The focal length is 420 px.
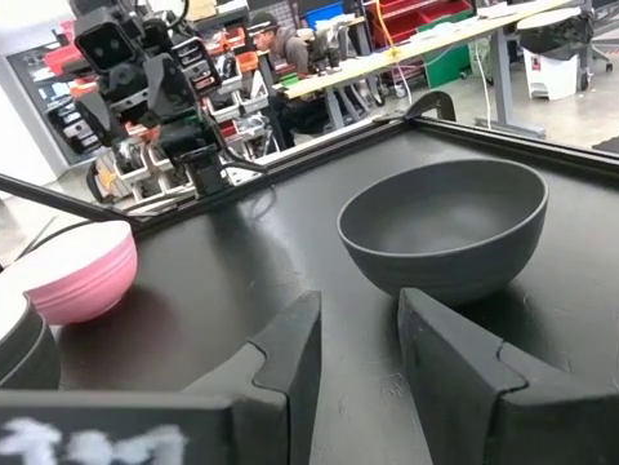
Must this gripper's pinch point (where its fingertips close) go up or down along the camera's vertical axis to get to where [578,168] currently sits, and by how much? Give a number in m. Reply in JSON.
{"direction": "up", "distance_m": 0.088}

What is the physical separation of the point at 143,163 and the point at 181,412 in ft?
8.699

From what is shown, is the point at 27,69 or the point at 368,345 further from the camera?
the point at 27,69

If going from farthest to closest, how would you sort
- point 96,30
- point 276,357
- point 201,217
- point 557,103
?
point 557,103 → point 201,217 → point 96,30 → point 276,357

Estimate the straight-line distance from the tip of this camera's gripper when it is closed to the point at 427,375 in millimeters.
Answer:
29

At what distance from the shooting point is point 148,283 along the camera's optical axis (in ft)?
1.716

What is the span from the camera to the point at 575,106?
2925 millimetres

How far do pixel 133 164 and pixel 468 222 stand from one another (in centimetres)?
249.7

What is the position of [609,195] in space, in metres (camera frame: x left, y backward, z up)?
(-0.283, -0.386, 0.035)

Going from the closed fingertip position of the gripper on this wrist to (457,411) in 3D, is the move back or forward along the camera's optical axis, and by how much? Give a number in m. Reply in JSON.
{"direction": "back", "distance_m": 0.038}

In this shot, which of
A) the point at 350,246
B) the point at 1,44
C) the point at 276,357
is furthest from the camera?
the point at 1,44

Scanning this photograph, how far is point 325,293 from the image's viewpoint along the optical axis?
390 millimetres

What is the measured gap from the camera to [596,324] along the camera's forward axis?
0.264 m

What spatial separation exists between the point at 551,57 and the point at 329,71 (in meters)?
1.787

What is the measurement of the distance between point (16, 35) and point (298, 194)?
5250 mm

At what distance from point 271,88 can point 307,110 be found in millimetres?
541

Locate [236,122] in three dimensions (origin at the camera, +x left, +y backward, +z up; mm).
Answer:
(393, -2270, 596)

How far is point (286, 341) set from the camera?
0.074 m

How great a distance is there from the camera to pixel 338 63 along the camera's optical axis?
8.583ft

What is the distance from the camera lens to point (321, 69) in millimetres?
2587

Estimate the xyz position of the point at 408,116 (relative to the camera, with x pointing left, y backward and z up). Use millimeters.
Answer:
(-178, -750, 208)

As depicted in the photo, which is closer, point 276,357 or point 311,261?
point 276,357

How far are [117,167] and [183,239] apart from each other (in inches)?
83.78

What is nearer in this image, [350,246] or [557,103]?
[350,246]

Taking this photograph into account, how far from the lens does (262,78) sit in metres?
2.223

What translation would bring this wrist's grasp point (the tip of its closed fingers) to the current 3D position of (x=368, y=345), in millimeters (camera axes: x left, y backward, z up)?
(-31, -204, -66)

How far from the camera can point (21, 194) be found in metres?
0.640
